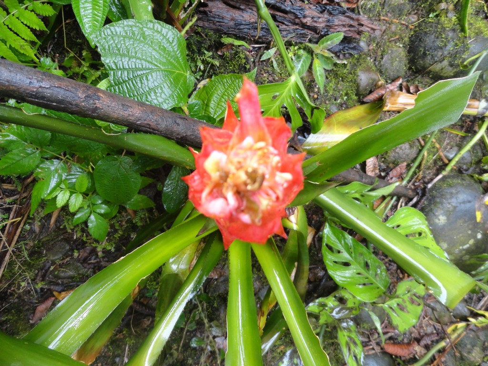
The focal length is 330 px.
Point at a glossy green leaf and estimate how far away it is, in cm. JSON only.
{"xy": [109, 289], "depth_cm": 36.4}
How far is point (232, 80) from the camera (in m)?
0.471
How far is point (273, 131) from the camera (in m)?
0.239
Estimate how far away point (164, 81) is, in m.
0.443
